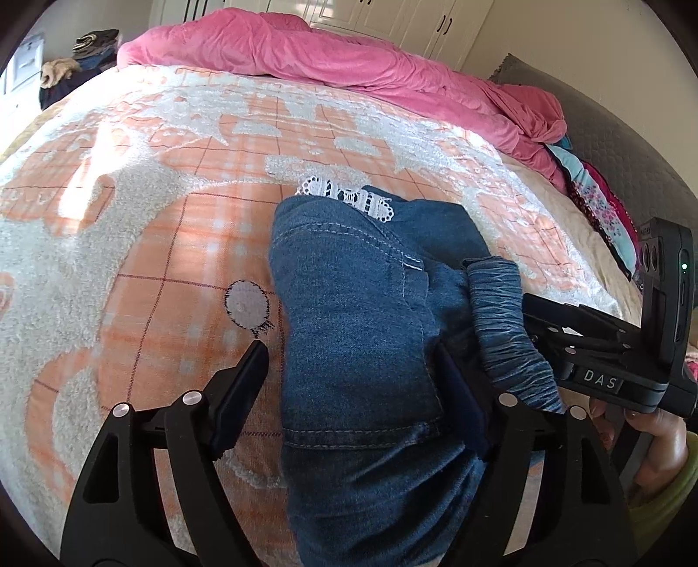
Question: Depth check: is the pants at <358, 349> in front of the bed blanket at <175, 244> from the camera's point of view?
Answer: yes

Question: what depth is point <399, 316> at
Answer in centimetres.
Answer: 10.6 centimetres from the camera.

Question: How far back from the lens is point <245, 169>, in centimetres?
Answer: That's 21.3 centimetres.

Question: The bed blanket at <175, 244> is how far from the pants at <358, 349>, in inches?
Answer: roughly 5.3 inches

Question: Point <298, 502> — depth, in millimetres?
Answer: It's roughly 61 millimetres from the lens.

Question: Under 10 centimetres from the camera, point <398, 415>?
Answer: yes

